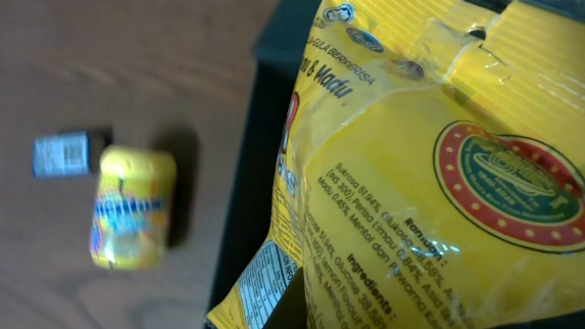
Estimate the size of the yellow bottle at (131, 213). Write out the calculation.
Real size: about 9.4 cm
Edge pixels: (124, 269), (140, 150)
Size in pixels = sqrt((140 - 124)^2 + (269 - 150)^2) = 120 px
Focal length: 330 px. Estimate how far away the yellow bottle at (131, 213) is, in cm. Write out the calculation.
Distance = focal length * real size / size in pixels = 330 * 9.4 / 120 = 25.9 cm
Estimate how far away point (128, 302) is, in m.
0.318
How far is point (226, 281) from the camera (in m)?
0.206
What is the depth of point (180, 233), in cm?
30.3
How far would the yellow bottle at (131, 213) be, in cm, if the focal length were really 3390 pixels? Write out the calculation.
Distance = focal length * real size / size in pixels = 3390 * 9.4 / 120 = 265.6 cm
